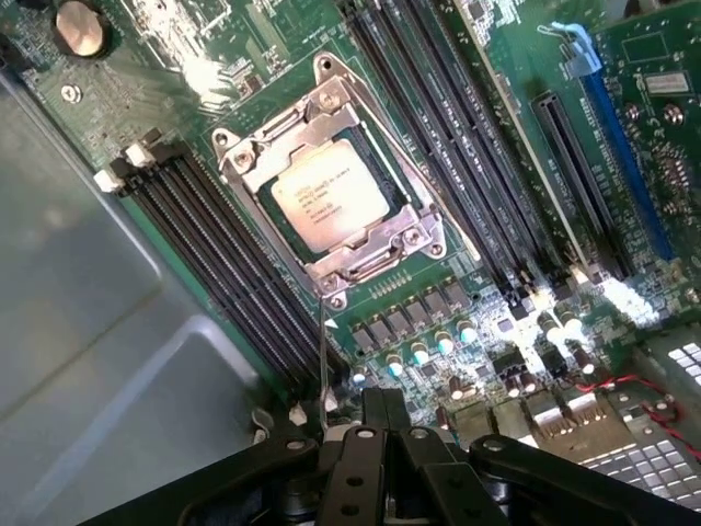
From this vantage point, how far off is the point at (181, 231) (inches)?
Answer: ~8.3 inches
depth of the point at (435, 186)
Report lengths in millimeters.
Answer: ~192 millimeters
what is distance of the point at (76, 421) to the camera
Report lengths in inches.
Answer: ~5.6 inches
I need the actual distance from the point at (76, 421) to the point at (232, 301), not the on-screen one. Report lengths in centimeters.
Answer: ~9.3 centimeters
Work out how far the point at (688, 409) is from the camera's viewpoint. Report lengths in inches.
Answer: ~7.3 inches
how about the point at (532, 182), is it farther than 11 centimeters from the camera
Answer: yes
